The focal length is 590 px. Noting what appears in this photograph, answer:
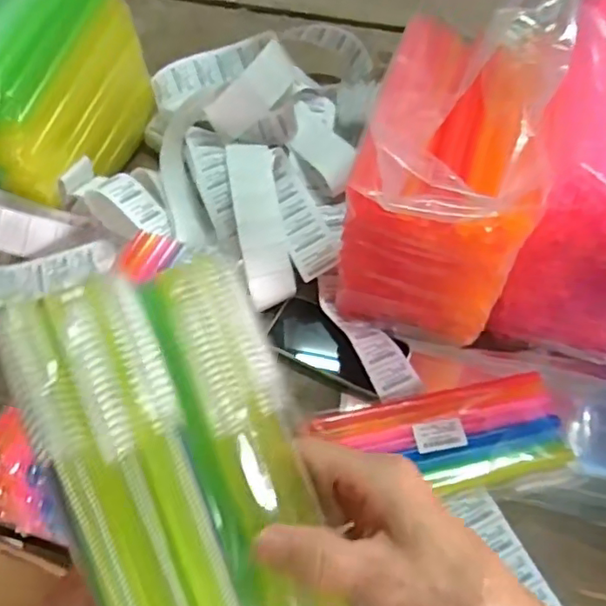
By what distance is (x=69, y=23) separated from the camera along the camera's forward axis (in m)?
0.676

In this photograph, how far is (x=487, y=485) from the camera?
1.912 ft

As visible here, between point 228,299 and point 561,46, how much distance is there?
433 mm

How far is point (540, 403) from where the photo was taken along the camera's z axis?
0.607 meters

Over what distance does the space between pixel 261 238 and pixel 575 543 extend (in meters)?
0.438

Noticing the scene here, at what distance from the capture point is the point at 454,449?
593 mm

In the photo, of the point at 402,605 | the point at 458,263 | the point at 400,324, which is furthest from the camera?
the point at 400,324

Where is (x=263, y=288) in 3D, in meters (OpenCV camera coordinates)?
(-0.044, -0.016, 0.663)

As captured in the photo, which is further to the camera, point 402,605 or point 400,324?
point 400,324

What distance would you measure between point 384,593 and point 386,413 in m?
0.392

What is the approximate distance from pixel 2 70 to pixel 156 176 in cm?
19.4

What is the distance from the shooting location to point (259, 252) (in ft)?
2.147

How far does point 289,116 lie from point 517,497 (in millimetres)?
510

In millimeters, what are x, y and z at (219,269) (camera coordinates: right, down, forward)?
(-37, -14, 260)

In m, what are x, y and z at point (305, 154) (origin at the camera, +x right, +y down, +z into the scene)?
(0.003, -0.188, 0.753)

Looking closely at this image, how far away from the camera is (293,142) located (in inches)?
29.92

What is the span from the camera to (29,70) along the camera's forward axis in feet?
2.100

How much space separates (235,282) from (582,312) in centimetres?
44.0

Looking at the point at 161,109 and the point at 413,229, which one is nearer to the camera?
the point at 413,229

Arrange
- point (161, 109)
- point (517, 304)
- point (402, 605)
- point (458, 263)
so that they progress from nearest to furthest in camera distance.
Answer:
1. point (402, 605)
2. point (458, 263)
3. point (517, 304)
4. point (161, 109)

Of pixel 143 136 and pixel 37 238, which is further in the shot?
pixel 143 136

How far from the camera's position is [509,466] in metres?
0.584

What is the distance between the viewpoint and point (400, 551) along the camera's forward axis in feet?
0.769
